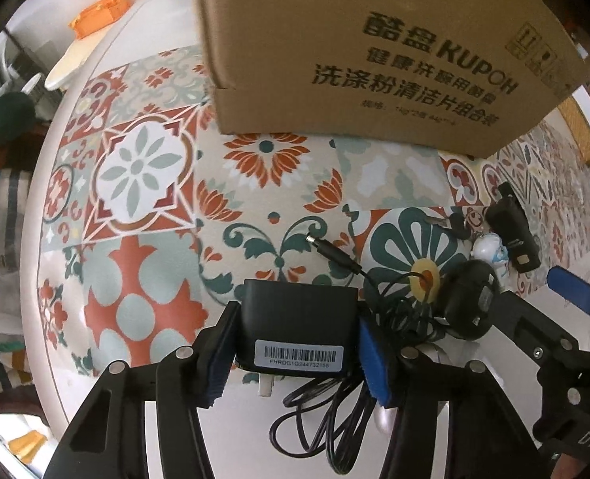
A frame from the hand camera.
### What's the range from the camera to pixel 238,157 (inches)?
5.7 inches or so.

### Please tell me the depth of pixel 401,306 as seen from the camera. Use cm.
It's about 13.3 centimetres away.

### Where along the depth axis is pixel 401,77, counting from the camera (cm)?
Its depth is about 9.4 centimetres.

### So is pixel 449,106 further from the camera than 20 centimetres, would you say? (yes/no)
No

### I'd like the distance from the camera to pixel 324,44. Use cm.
7.8 centimetres or so.

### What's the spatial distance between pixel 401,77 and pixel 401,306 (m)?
Around 0.129 metres, point to point.

